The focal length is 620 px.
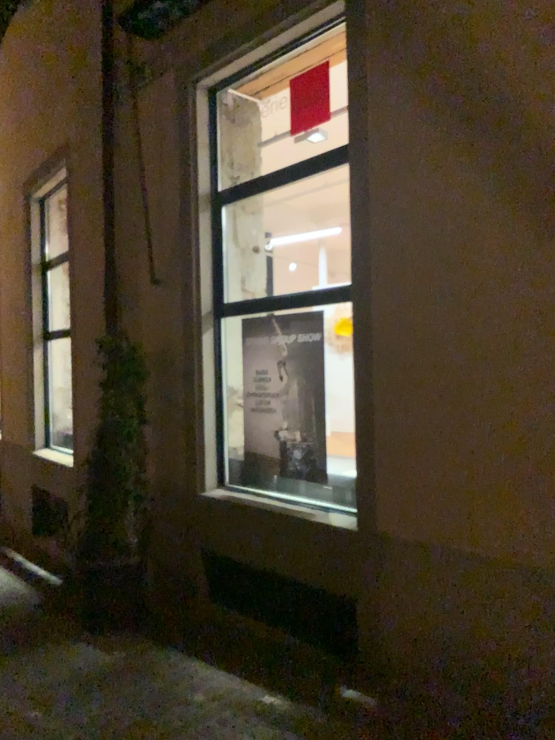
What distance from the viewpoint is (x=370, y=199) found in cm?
337

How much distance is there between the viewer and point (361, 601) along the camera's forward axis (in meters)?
3.44

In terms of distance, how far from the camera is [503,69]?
2828 mm

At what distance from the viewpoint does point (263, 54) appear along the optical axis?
4.13 m

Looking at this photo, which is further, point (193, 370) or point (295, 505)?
point (193, 370)

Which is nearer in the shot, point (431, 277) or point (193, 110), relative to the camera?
point (431, 277)

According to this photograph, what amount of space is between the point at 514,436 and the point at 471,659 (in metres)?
1.10

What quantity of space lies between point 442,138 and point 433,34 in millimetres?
530

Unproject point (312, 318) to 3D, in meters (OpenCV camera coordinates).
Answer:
(0.24, -0.29, 4.11)

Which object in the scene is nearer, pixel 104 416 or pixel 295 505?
pixel 295 505

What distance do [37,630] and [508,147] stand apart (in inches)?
166

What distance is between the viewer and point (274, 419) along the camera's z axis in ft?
14.2

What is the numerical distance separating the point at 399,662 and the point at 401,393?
141 centimetres

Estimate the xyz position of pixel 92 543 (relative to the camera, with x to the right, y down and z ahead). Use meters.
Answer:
(-1.35, 1.34, 4.57)

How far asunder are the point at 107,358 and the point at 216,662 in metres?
2.26

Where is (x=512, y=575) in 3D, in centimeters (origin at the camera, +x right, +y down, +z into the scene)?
(106, 96, 281)

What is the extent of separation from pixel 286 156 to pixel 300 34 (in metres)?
0.76

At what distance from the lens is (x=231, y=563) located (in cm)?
443

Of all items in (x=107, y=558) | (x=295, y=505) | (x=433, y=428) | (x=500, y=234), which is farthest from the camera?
(x=107, y=558)

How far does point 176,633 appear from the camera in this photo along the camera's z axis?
4.23 meters

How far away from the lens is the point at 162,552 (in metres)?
4.73

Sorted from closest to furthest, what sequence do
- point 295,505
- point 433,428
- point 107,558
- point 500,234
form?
1. point 500,234
2. point 433,428
3. point 295,505
4. point 107,558

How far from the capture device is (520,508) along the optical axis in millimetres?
2775
